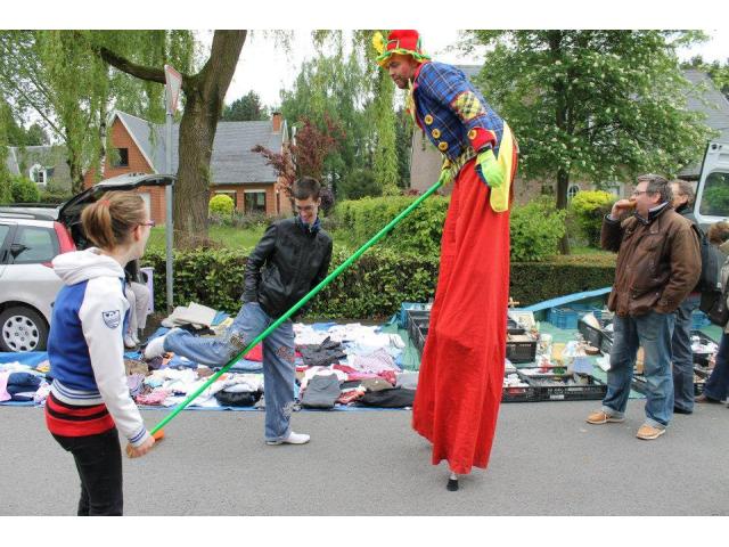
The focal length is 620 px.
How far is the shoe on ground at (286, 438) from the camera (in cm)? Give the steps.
Edge pixels: (265, 439), (310, 438)
Actual size ≈ 36.1 cm
Size in the image = √((310 − 265)² + (439 − 438)²) = 45 px
Depth = focal length × actual size ÷ size in the image = 620 × 36.1 ÷ 45 = 497.4 cm
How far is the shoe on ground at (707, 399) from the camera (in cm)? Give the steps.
Edge pixels: (694, 400), (722, 401)
Actual size ≈ 27.8 cm
Size in the image = √((722 − 694)² + (401 − 400)²) = 28 px
Depth = focal length × actual size ÷ size in the image = 620 × 27.8 ÷ 28 = 615.6 cm
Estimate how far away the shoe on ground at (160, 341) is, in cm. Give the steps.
Edge pixels: (172, 328), (149, 360)
Actual size ≈ 21.8 cm
Size in the image = √((172 − 149)² + (360 − 328)²) = 39 px
Depth = focal length × actual size ÷ size in the image = 620 × 21.8 ÷ 39 = 346.6 cm
